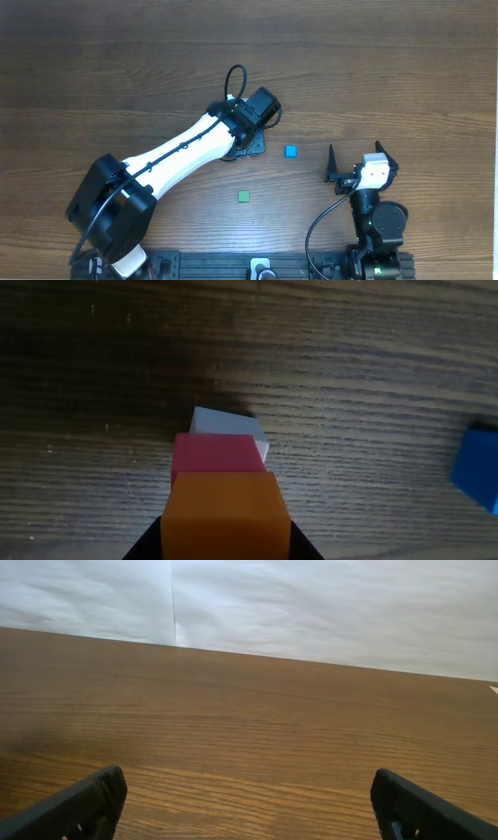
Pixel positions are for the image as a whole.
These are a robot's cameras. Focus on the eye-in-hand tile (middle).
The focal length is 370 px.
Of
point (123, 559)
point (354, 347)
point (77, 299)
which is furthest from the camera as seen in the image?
point (354, 347)

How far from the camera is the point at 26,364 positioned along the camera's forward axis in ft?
0.432

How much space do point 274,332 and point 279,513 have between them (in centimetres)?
8.1

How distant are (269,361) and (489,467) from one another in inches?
3.81

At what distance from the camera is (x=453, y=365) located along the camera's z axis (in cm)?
15.7

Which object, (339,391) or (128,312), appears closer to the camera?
(128,312)

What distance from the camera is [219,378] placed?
0.473 ft

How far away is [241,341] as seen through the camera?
14.1cm

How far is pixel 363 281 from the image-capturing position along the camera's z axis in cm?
14.1

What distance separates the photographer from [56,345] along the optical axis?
5.16 inches

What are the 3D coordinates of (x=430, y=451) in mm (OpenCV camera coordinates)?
(79, 14, 169)

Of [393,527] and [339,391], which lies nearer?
[339,391]

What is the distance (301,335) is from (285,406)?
29 mm

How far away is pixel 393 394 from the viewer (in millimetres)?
157

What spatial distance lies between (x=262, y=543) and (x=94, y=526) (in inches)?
4.13

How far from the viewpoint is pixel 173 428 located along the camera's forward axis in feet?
0.486

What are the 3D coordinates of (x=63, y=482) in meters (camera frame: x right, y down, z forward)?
(-0.077, 0.026, 0.149)
